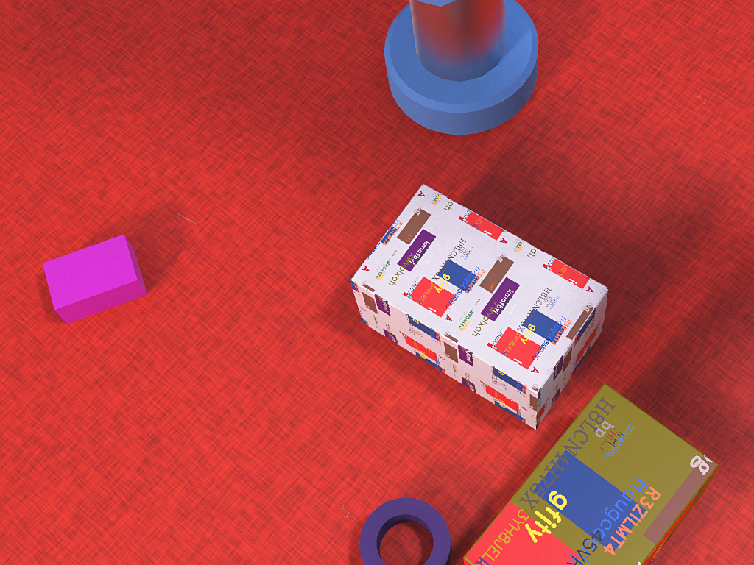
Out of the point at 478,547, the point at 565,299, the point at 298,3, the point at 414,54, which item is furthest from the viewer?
the point at 298,3

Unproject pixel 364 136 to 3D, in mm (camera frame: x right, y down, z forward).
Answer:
(-9, -98, 817)

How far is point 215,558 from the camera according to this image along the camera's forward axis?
2.329 ft

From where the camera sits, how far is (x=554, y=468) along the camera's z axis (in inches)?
25.49

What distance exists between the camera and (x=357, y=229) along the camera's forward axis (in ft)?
2.586

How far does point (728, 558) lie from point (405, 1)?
1.415 ft

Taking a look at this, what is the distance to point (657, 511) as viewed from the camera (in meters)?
0.632

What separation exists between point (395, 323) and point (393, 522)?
0.115 m

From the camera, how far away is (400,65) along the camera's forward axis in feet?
2.608

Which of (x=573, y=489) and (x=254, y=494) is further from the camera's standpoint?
(x=254, y=494)

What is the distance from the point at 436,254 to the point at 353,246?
95 mm

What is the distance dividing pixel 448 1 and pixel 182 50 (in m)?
0.257

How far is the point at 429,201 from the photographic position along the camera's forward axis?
71.7 centimetres

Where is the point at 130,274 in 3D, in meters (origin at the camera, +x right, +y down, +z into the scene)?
(-0.154, -0.005, 0.766)

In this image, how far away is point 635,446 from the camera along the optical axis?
648 mm

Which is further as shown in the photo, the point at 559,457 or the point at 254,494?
the point at 254,494

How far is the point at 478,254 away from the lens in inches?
27.54
